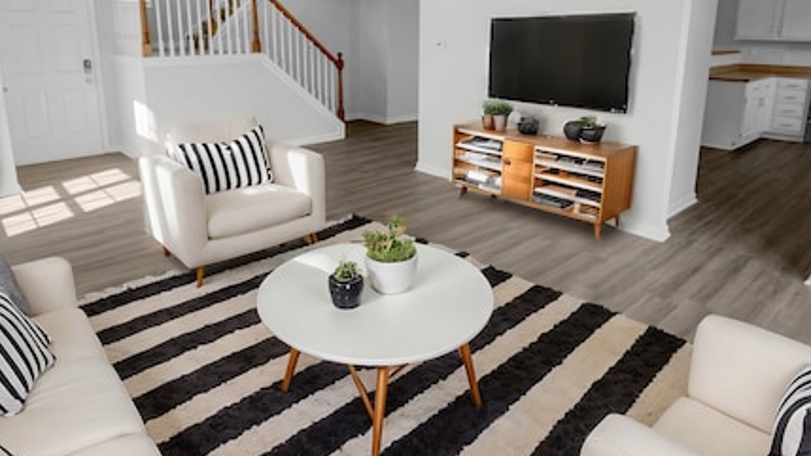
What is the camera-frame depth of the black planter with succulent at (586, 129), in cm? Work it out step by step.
Opposite edges: (562, 129), (605, 129)
True span parallel to the image plane ≈ 32.3 cm
Span in the image = 605 - 562 = 43 px
Focal length ≈ 580 px
Depth = focal length × true span / span in the image = 580 × 32.3 / 43 = 435.7 cm
